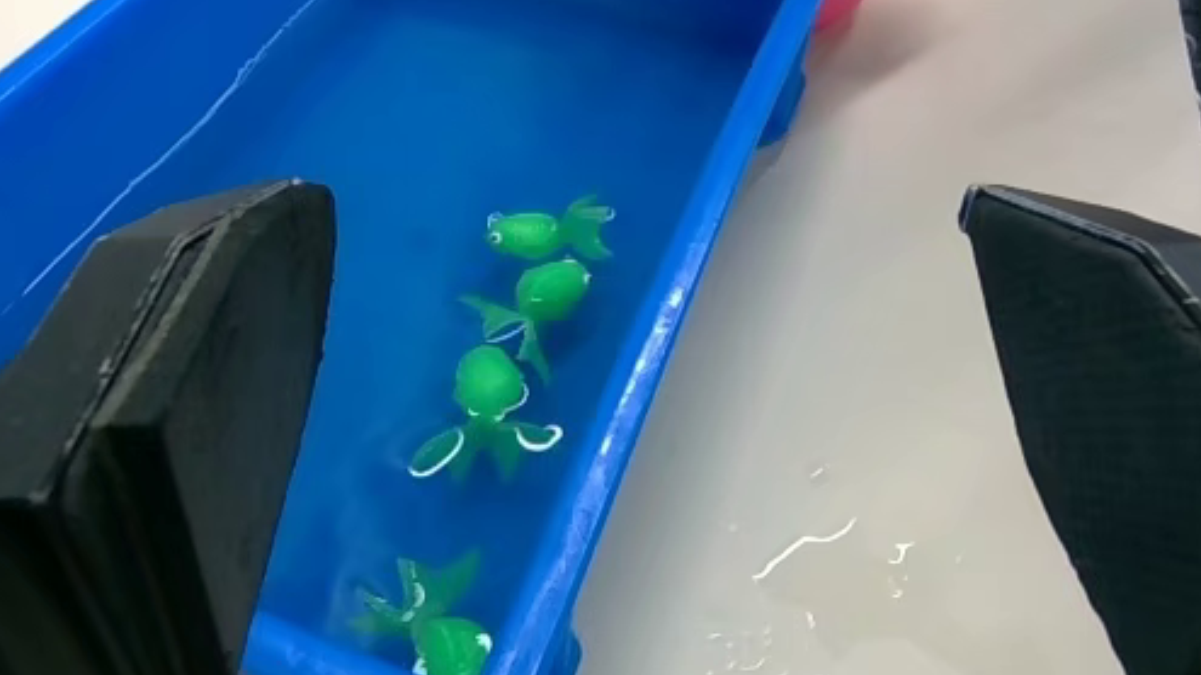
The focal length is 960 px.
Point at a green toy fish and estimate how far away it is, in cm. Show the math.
Pixel: (454, 649)
Opposite edges: (360, 631), (469, 620)
Size in pixels = √((469 − 360)² + (631 − 620)²) = 110 px
Actual size ≈ 2.4 cm
Distance = focal length × actual size / size in pixels = 960 × 2.4 / 110 = 20.9 cm
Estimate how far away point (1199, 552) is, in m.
0.065
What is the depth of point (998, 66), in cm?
38.2
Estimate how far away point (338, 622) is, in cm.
21.0
